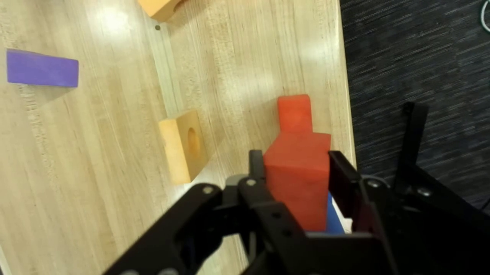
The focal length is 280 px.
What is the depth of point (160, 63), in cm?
36.6
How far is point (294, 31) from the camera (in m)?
0.335
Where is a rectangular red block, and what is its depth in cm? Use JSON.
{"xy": [298, 191], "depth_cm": 15.3}
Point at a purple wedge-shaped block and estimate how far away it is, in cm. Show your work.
Location: (42, 68)
Opposite edges: (40, 85), (43, 54)
Span in the image = √((43 − 40)² + (85 − 54)²) = 31 px
True span ≈ 3.9 cm
Distance = focal length × true span / span in the image = 280 × 3.9 / 31 = 35.2 cm
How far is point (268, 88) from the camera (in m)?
0.353
